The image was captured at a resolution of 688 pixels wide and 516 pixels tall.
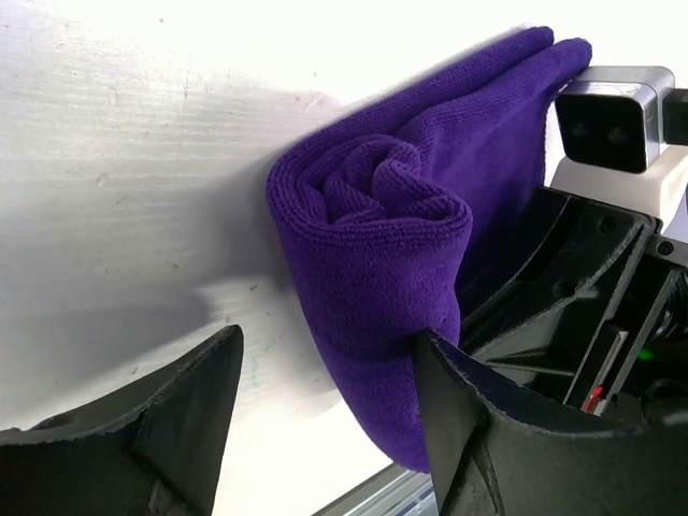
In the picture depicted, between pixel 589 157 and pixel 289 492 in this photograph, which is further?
pixel 289 492

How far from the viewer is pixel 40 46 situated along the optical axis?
9.3 cm

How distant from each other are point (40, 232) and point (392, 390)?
120 mm

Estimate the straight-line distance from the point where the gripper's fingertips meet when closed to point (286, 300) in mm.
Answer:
35

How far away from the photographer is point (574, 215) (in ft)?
0.64

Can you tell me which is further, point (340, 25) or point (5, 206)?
point (340, 25)

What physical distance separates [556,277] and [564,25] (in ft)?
0.47

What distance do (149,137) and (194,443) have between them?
0.267 ft

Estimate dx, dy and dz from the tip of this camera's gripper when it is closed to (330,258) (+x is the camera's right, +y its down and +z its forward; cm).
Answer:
(0.2, -2.5, -2.5)

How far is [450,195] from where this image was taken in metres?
0.13

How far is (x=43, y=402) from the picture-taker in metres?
0.13

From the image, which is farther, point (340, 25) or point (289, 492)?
point (289, 492)

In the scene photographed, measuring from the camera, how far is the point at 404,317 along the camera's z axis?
0.441 feet

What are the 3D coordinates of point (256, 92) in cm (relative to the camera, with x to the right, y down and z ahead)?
(-2.9, -5.2, 12.9)

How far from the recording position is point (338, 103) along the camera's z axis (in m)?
0.15

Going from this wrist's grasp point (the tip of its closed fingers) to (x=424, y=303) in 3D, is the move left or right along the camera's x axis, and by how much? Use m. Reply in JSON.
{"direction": "right", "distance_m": 0.031}

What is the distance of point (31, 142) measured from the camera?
0.10 m

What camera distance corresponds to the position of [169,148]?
12.0 centimetres

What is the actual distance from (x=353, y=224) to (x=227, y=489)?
0.523 feet

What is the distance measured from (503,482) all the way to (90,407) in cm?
7.6

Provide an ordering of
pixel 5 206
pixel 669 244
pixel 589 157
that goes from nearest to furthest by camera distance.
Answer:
1. pixel 5 206
2. pixel 669 244
3. pixel 589 157

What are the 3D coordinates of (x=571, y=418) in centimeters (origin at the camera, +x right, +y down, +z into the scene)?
(3.7, 2.6, 6.9)

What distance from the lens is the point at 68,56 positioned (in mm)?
97

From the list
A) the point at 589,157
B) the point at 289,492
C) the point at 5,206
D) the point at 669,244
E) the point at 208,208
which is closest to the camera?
the point at 5,206

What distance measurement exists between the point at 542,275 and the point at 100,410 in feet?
0.56

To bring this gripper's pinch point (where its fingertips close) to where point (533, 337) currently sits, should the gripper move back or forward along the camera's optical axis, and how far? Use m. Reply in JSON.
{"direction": "forward", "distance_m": 0.039}

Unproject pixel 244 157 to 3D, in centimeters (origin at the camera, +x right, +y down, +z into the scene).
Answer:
(-3.5, -3.4, 13.6)
